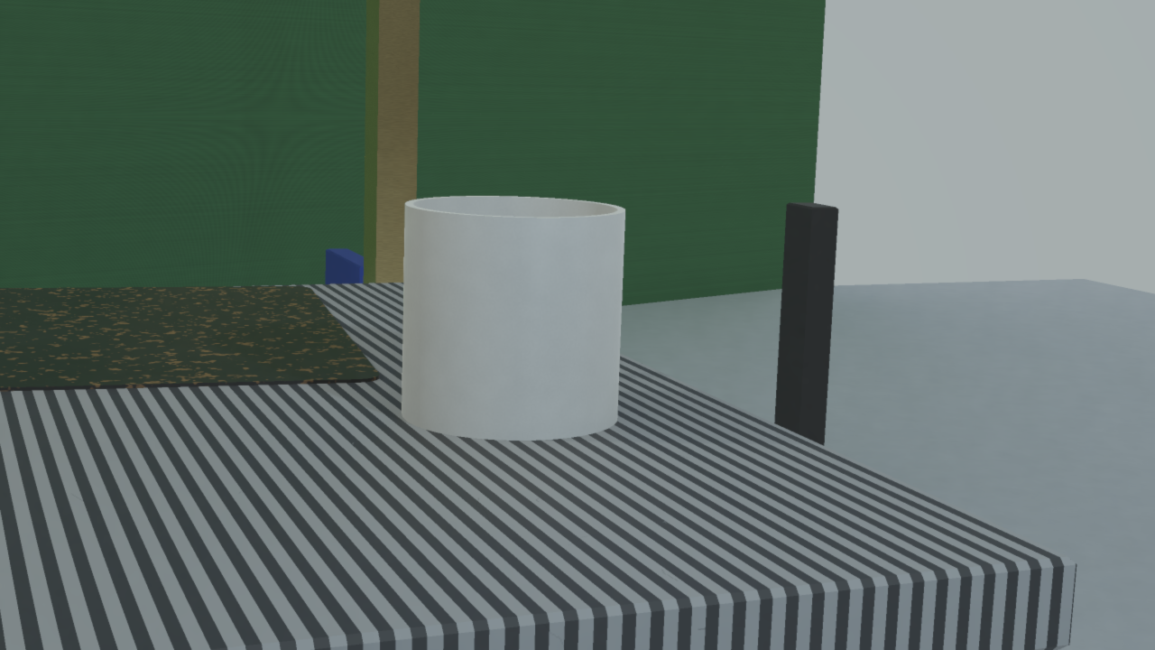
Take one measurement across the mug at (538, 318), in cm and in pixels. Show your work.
Actual size ≈ 8.1 cm
Endpoints: (404, 316), (620, 320)
Apparent size = sqrt((620 - 404)^2 + (320 - 316)^2) = 216 px
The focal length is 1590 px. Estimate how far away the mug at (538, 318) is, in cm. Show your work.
Depth = focal length * actual size / apparent size = 1590 * 8.1 / 216 = 59.6 cm
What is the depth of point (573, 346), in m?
0.58
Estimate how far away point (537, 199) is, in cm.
64.7
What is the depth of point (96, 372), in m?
0.67
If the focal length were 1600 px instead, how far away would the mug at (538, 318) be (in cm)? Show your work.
Depth = focal length * actual size / apparent size = 1600 * 8.1 / 216 = 60.0 cm
